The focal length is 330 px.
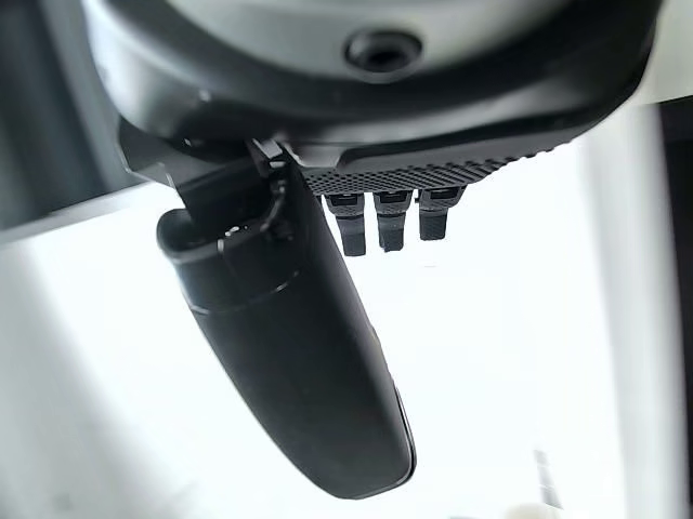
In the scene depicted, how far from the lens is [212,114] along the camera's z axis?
4.8cm

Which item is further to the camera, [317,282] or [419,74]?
[317,282]

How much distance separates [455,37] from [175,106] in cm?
3.9

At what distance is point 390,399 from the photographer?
8.8 cm

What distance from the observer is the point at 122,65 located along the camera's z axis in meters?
0.045

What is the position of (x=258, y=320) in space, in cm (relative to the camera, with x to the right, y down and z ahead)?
(-1.8, 1.0, 6.4)

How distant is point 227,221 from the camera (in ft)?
0.197

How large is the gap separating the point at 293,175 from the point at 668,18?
298 millimetres

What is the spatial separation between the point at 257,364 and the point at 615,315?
11.33 inches

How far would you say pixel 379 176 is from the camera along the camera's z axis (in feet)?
0.254

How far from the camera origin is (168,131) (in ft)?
0.174

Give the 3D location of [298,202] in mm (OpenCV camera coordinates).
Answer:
(-9, -13, 63)

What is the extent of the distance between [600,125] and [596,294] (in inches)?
4.82

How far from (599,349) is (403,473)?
0.253 m

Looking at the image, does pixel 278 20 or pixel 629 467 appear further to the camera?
pixel 629 467

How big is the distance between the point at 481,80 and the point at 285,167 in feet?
0.114

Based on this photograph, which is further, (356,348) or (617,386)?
(617,386)

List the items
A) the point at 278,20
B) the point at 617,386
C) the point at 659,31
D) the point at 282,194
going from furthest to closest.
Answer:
1. the point at 617,386
2. the point at 659,31
3. the point at 282,194
4. the point at 278,20

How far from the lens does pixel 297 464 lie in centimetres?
8.7

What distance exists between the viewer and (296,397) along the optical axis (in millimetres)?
74

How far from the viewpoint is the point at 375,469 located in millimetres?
94

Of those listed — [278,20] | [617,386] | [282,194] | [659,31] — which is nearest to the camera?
[278,20]

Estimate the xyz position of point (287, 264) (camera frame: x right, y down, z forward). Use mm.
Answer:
(-11, -1, 63)
